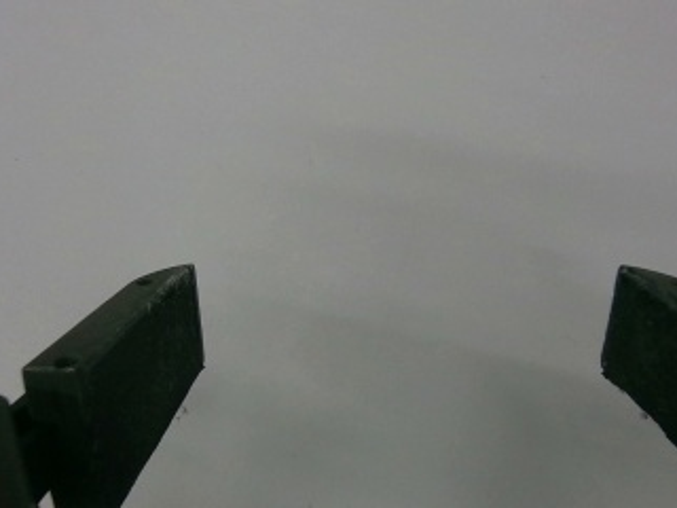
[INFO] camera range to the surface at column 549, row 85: 0.173 m
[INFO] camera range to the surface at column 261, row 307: 0.133 m
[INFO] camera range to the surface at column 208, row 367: 0.126 m
